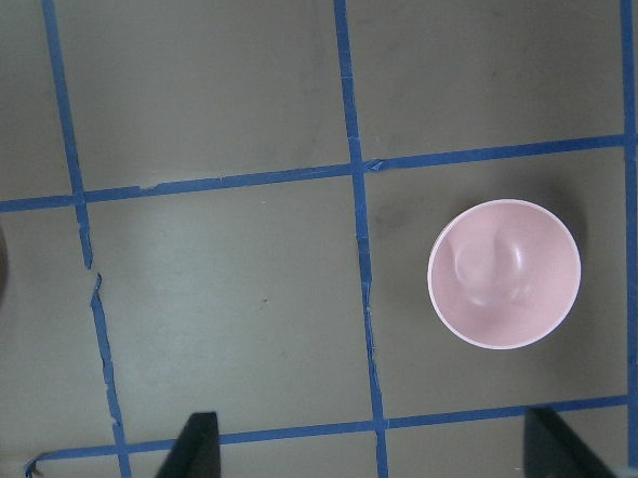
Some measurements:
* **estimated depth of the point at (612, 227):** 0.437 metres
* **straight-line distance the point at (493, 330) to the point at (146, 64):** 0.366 metres
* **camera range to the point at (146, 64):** 0.425 metres
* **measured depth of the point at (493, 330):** 0.414 metres
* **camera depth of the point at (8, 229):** 0.449 metres
